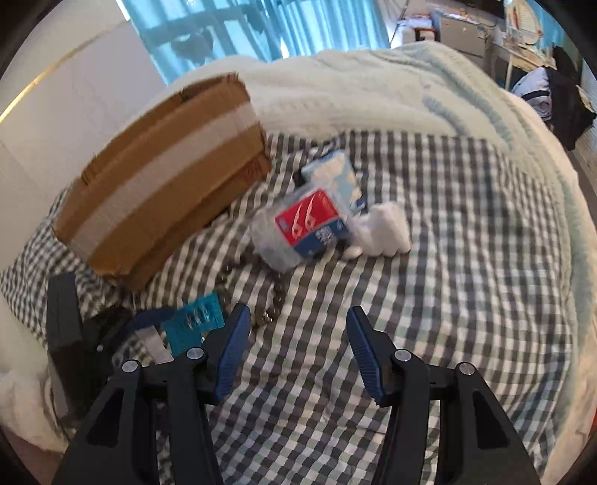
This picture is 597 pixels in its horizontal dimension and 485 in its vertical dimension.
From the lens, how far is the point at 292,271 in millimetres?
228

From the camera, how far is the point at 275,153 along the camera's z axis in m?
0.32

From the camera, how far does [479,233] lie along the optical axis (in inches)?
7.45

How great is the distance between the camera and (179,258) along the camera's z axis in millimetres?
263

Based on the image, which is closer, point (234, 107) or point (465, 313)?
point (465, 313)

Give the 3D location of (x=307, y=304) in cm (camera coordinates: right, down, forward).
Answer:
(0.9, 5.2, 21.2)

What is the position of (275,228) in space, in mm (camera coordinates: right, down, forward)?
(-20, -19, 198)

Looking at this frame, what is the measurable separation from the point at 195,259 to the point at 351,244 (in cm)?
18.3

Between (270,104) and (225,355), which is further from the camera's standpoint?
(270,104)

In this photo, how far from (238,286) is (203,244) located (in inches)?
3.00

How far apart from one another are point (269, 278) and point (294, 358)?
3.29 inches

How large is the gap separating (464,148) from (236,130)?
28.5cm

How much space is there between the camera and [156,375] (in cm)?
6.1

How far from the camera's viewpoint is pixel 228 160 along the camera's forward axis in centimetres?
26.4

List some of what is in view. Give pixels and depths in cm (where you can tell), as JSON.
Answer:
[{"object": "white knitted blanket", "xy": [355, 89]}, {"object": "box", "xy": [163, 186], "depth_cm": 21.1}, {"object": "white wad", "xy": [388, 230], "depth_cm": 19.5}, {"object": "pale blue packet", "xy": [333, 177], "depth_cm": 24.4}]

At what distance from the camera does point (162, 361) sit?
7.79 inches

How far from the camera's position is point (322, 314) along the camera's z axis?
0.20 metres

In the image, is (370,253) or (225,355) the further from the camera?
(370,253)
